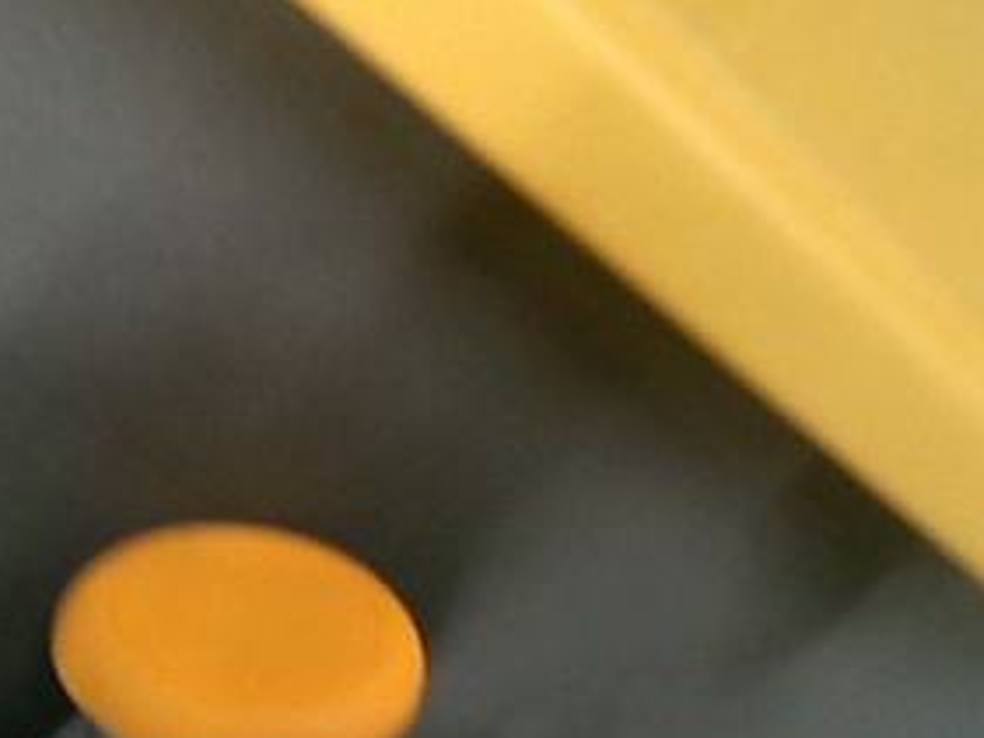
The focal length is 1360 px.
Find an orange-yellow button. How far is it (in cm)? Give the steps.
Position in the image: (243, 655)
Edge pixels: (54, 654), (421, 654)
Size in the image = 421 - 54 = 367 px
Physical size ≈ 3.7 cm
Distance from the camera = focal length * physical size / size in the image = 1360 * 3.7 / 367 = 13.7 cm
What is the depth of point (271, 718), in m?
0.128
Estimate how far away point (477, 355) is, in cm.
15.8
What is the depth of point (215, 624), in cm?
13.7
